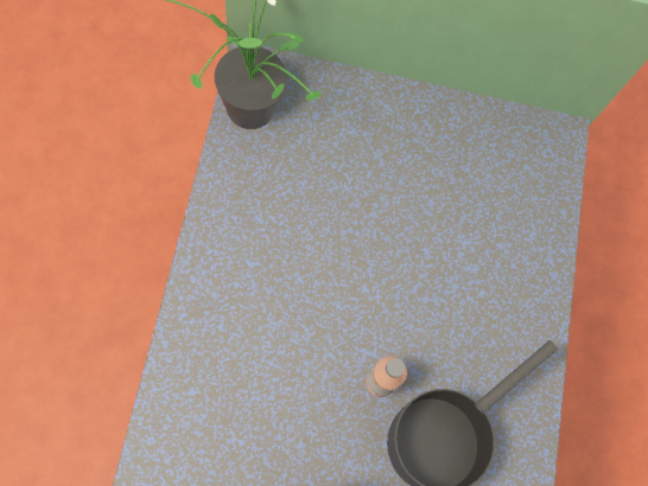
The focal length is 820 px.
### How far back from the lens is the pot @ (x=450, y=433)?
approx. 145 centimetres

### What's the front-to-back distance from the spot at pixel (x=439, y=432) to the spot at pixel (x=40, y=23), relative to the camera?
approx. 101 centimetres

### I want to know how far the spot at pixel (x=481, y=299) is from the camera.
approx. 154 centimetres

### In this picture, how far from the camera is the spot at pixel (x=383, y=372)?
approx. 134 centimetres

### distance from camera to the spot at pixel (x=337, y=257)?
approx. 154 centimetres

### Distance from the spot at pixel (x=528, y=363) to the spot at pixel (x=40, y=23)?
approx. 181 centimetres

